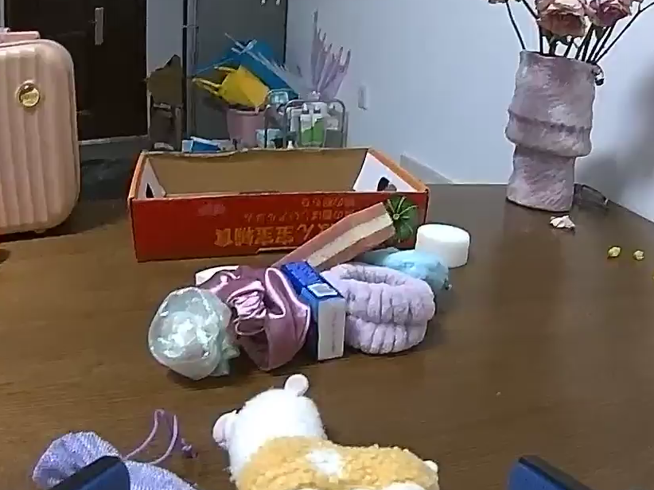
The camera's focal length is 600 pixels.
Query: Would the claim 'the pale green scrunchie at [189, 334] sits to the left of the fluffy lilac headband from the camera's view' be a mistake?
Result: No.
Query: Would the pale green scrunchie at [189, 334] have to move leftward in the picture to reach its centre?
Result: No.
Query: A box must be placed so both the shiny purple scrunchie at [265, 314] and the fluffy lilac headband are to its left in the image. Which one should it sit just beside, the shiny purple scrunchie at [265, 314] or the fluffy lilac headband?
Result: The fluffy lilac headband.
